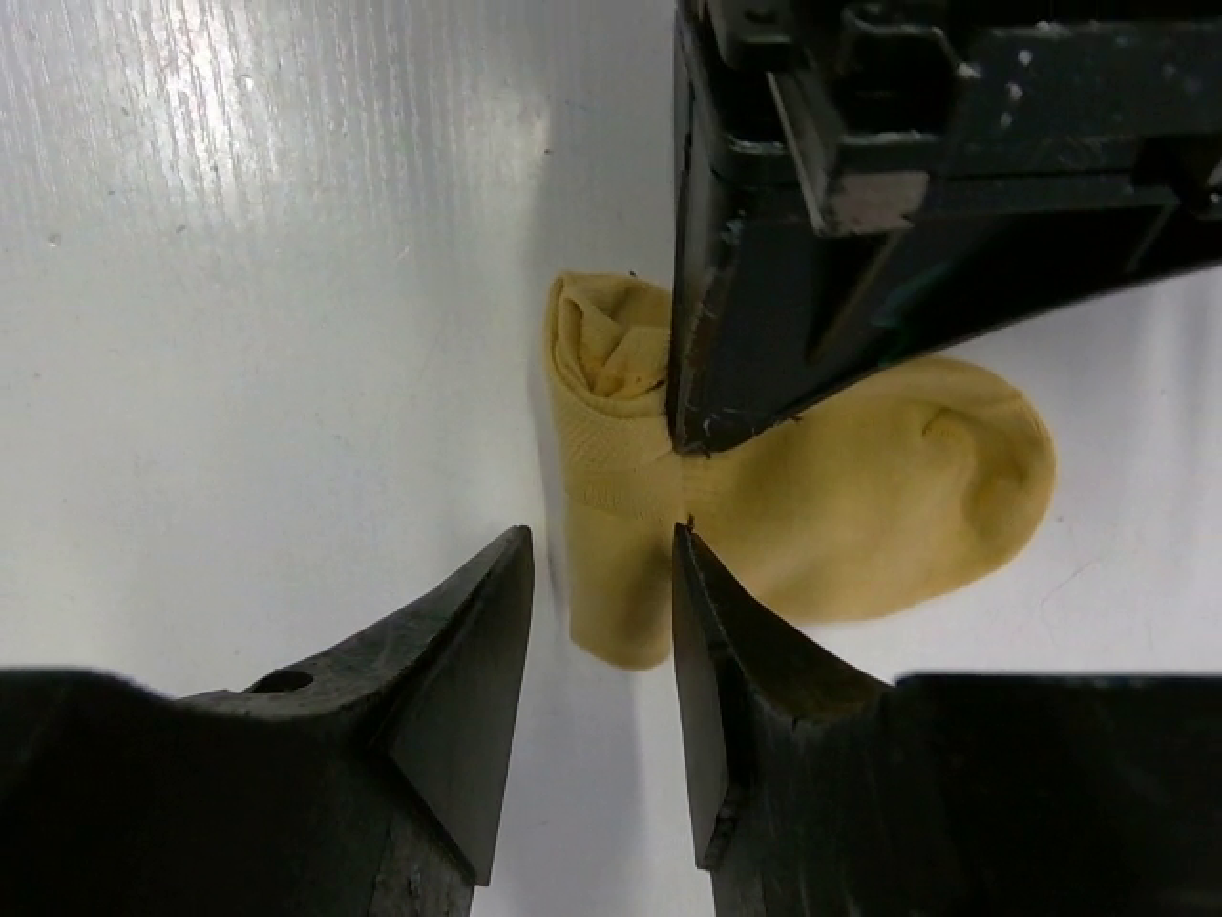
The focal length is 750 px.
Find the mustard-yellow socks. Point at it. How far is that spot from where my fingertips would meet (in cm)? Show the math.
Where the fingertips would meet: pixel (599, 548), depth ≈ 14.9 cm
Mustard-yellow socks: pixel (860, 497), depth ≈ 17.1 cm
Forward = object depth - fingertip depth = 17.1 - 14.9 = 2.2 cm
Right of the fingertips ≈ 5.9 cm
Down from the fingertips ≈ -0.9 cm
Straight-line distance = √(forward² + right² + down²) = √(2.2² + 5.9² + (-0.9)²) = 6.4 cm
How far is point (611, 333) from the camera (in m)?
0.150
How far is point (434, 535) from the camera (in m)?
0.164
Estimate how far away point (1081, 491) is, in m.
0.202
